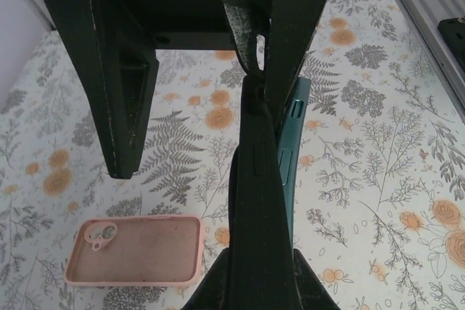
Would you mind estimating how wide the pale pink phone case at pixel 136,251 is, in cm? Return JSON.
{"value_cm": 7.8}
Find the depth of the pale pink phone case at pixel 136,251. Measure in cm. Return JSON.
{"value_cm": 32.4}
